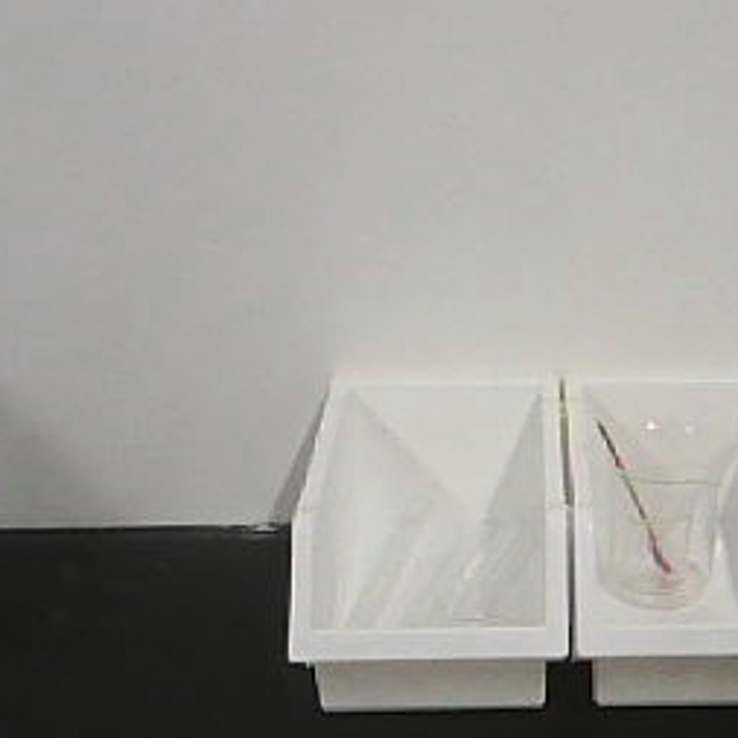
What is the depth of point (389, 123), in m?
0.903
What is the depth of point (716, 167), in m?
0.917
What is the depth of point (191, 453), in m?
0.994
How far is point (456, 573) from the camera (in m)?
0.964
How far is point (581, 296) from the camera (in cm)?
95.3
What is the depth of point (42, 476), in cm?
100.3
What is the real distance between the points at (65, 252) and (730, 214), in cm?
43.3
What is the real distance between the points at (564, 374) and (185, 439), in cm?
26.6
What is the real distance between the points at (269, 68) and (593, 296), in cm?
25.2
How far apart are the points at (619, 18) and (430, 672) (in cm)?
40.9
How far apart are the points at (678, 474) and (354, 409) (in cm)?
22.5
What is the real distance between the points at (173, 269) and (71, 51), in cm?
14.8
